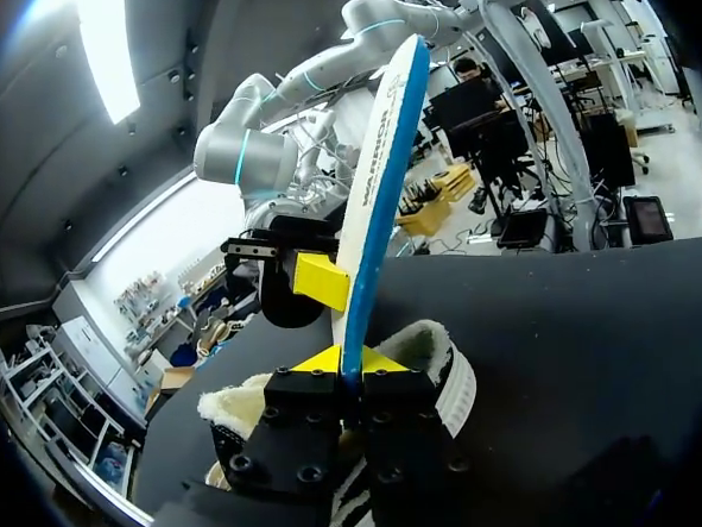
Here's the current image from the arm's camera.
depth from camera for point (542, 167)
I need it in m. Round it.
0.74 metres
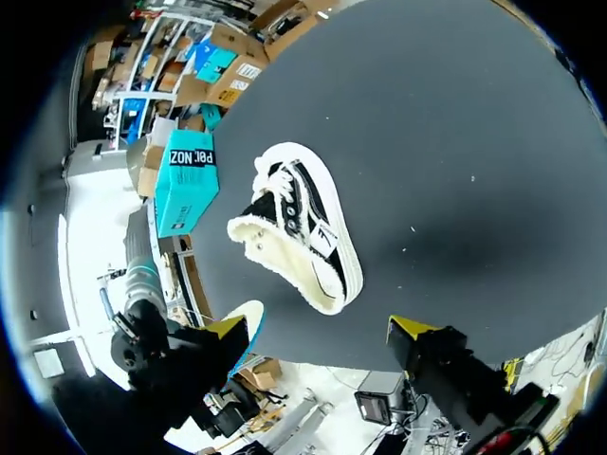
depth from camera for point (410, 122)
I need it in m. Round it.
0.20 metres
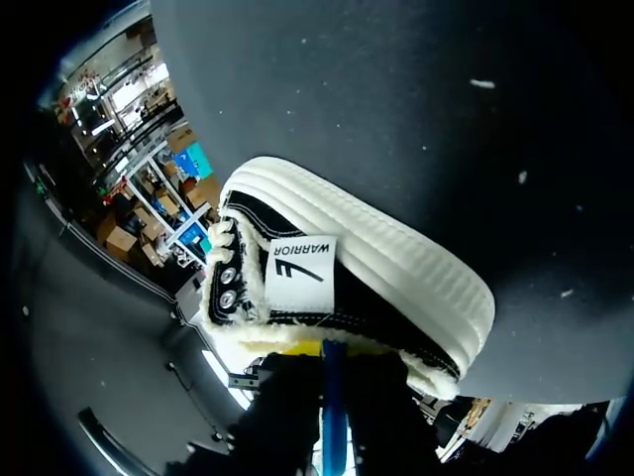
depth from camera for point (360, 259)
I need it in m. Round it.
0.10 metres
